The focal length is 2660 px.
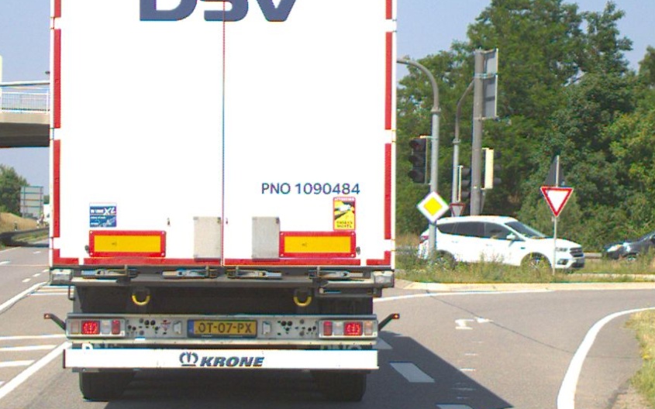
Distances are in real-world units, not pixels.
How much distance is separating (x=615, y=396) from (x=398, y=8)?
232 inches

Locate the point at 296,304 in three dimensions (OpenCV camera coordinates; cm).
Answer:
(-25, 80, 2141)

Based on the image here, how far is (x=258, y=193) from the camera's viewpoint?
64.7 feet

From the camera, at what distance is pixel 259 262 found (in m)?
19.3

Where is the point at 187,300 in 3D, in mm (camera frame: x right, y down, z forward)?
(-1129, 763, 21362)

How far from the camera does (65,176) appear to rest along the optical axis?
63.3 feet

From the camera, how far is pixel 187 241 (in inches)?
769

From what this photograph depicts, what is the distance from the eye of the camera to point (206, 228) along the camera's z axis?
1976 cm

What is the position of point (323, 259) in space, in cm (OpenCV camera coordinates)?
(-3, 40, 1944)

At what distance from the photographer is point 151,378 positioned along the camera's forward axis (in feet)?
77.1

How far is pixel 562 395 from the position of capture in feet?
77.7

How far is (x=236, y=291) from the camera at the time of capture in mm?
22858

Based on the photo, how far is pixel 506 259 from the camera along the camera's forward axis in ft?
209
